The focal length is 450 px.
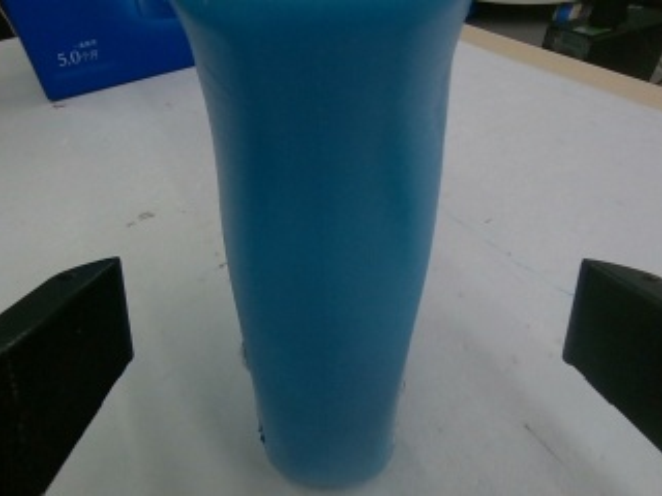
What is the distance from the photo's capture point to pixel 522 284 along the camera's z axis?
0.684 feet

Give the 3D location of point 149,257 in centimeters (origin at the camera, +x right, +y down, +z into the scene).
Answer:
(-9.2, 0.5, 22.3)

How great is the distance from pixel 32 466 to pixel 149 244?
0.178 metres

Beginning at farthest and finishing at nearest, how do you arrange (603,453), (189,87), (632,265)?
1. (189,87)
2. (632,265)
3. (603,453)

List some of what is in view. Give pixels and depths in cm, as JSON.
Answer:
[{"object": "bottle", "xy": [332, 238], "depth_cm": 7.6}]

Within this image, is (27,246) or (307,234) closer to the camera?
(307,234)

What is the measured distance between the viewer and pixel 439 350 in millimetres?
183

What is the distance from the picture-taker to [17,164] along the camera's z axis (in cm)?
29.0

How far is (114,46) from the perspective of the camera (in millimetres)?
362

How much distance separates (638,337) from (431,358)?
10.5 cm

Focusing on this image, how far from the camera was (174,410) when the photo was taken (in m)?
0.163

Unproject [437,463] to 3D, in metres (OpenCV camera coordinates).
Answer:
(0.035, 0.071, 0.150)

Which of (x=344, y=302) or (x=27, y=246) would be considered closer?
(x=344, y=302)

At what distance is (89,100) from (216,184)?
183mm

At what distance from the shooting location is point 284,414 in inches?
4.53

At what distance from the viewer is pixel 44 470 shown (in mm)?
65

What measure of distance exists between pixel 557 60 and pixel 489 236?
284 mm

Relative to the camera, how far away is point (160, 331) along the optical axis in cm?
18.9
